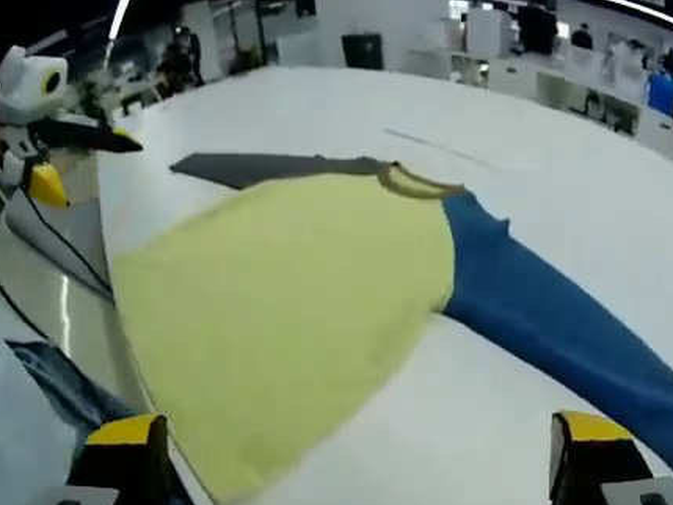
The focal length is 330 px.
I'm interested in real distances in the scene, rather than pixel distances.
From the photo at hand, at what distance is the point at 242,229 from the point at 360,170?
0.208 meters

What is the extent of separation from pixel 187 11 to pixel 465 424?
660.2 centimetres

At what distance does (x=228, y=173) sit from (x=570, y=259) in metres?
0.550

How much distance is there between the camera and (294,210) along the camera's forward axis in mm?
435

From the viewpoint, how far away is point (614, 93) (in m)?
1.388

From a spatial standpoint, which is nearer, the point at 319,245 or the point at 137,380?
the point at 137,380

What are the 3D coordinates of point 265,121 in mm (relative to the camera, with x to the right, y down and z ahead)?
(-189, -347, 820)

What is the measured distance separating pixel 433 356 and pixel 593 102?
4.792 m

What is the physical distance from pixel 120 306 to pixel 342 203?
1.020 feet

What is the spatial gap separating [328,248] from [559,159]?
1.641ft

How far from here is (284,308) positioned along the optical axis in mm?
304

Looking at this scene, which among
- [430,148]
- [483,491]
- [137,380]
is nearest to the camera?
[483,491]

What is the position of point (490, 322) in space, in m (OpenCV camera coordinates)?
(0.132, 0.059, 0.260)

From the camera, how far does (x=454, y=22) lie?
7.040 feet

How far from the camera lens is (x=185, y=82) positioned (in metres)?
4.793

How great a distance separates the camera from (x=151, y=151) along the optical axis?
0.803 metres

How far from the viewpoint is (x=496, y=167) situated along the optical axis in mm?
498

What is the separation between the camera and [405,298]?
293 mm

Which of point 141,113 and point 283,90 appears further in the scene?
point 141,113

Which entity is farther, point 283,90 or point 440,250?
point 283,90

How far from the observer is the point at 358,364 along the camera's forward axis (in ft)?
0.813

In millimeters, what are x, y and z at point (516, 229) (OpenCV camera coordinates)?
(218, -31, 362)

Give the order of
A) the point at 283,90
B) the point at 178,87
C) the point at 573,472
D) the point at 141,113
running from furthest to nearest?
the point at 178,87 > the point at 141,113 > the point at 283,90 > the point at 573,472
